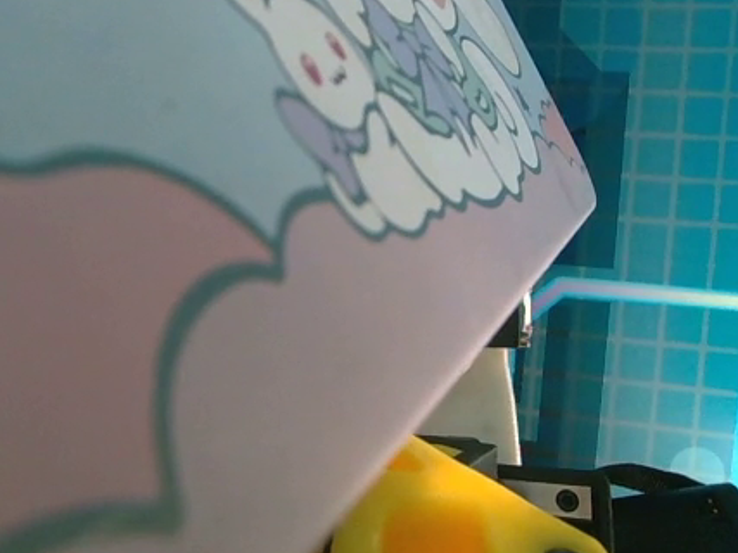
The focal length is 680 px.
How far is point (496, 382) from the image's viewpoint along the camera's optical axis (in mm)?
218

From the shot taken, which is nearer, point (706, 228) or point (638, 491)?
point (638, 491)

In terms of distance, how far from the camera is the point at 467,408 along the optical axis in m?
0.21

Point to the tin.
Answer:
[90,154]

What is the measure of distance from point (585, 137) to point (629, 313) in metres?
0.16

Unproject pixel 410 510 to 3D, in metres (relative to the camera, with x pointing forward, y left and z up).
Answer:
(0.071, -0.004, -0.024)

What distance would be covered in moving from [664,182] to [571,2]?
0.588 feet

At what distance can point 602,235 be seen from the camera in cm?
62.2

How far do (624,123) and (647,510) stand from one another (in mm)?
440

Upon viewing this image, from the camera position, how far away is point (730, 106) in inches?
23.53

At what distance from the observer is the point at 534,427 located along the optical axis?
0.65m

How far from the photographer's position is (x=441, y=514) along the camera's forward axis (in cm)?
7.2

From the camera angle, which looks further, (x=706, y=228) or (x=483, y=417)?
(x=706, y=228)

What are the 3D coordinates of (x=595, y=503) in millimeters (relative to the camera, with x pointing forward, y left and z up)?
(200, -63, -63)

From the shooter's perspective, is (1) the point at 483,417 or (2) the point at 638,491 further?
(2) the point at 638,491

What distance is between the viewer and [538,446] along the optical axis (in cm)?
64.7

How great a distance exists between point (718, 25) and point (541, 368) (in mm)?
335

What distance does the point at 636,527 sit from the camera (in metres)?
0.25
